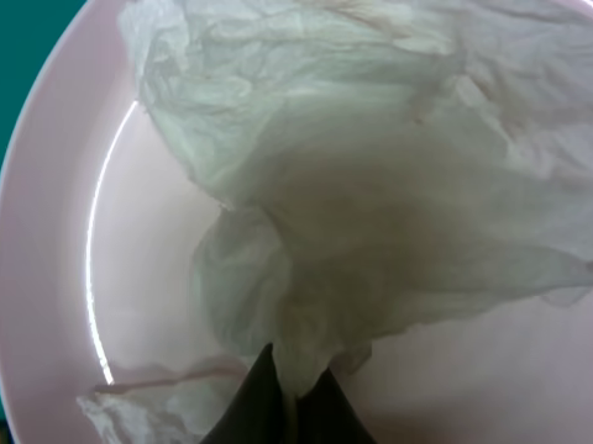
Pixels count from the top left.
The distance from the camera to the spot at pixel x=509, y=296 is 98 mm.
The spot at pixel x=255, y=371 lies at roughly 78 mm from the camera.
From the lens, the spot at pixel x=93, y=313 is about 104 mm away.
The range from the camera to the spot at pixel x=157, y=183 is 106 mm.
